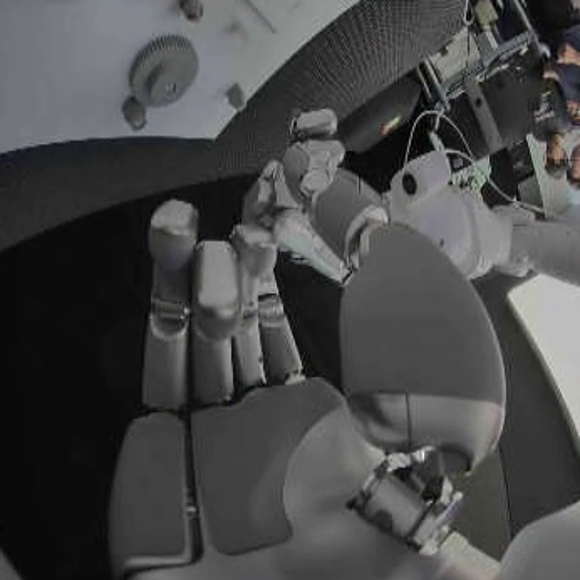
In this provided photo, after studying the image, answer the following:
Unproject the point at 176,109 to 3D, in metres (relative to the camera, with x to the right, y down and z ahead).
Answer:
(-0.127, -0.152, 0.196)

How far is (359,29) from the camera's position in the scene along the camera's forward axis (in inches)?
8.67

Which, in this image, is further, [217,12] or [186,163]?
[186,163]

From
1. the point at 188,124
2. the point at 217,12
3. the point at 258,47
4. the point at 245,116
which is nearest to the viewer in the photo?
the point at 217,12

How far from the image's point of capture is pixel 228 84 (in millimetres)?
211

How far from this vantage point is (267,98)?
292 millimetres

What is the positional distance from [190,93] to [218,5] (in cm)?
9.0

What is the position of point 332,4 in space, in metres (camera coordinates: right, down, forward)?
(0.042, -0.242, 0.157)

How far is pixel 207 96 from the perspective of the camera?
208mm

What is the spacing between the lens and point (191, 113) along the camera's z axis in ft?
0.71

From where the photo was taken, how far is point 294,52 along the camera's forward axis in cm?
21.4

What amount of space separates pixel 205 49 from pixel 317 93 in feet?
0.93

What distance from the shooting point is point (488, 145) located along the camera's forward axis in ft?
2.52

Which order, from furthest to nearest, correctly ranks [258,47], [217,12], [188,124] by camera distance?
[188,124] → [258,47] → [217,12]

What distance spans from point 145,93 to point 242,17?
9.9 centimetres

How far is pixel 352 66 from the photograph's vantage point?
1.046 ft

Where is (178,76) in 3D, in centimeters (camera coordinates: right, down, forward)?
(-9.5, -13.5, 13.8)

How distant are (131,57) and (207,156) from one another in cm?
25.0

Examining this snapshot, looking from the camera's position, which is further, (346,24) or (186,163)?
(186,163)

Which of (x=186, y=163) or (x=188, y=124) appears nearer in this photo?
(x=188, y=124)

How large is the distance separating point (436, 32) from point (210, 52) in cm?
49.2

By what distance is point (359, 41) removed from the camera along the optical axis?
249 millimetres

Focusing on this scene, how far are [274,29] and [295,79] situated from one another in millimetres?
133
